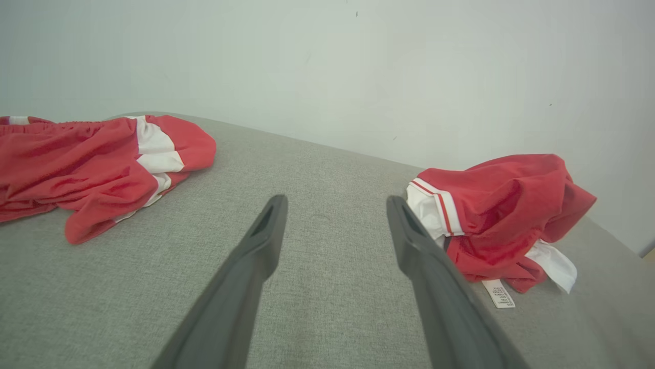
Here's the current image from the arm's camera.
How distant is the surface at (217, 53) from the garment at (506, 216) (meters)? -> 0.620
Can you tell me which is farther away, the surface at (362, 60) or the garment at (506, 216)? -> surface at (362, 60)
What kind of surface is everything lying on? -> A flat, plain grey surface
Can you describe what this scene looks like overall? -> Two red and white pieces of fabric, which look like clothing, lie on a grey surface, one on the left and one on the right. A plain pale wall stands behind them. Two dark, blurry gripper fingers reach in from the bottom of the view, with empty space between them.
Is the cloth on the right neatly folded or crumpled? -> Crumpled
